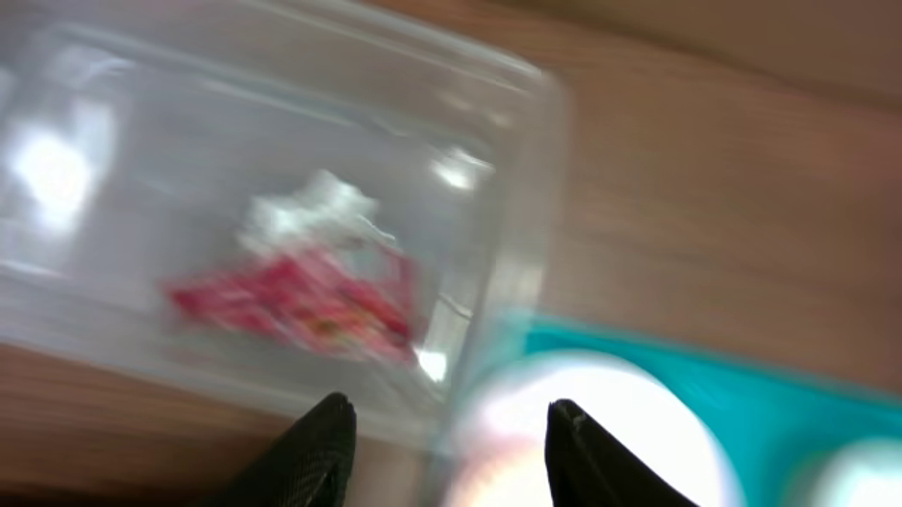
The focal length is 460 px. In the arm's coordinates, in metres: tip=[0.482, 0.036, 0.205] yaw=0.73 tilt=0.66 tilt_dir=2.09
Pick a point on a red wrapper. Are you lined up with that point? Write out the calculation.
Red wrapper: pixel (303, 303)
Spot straight below the gripper: (398, 366)
Error right in the image ≈ -0.061 m
Error up in the image ≈ 0.038 m
Image right, in the arm's axes = (cos(yaw), sin(yaw)) = (cos(0.73), sin(0.73)) = (0.745, 0.667)
Image up, in the arm's axes = (-sin(yaw), cos(yaw)) = (-0.667, 0.745)
Move = error right × image right + error up × image up = -0.061 × (0.745, 0.667) + 0.038 × (-0.667, 0.745) = (-0.071, -0.012) m
Target = tip + move = (0.482, 0.036) + (-0.071, -0.012) = (0.411, 0.024) m
Length of the move = √((-0.071)² + (-0.012)²) = 0.072 m
Lined up (within 0.02 m)? 0.072 ≥ 0.02, so no
